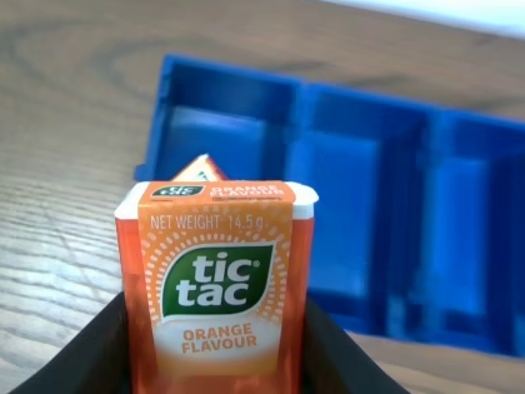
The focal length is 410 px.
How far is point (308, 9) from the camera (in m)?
0.384
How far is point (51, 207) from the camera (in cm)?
32.4
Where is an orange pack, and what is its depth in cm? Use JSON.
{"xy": [214, 235], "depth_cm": 6.8}
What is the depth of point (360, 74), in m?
0.379
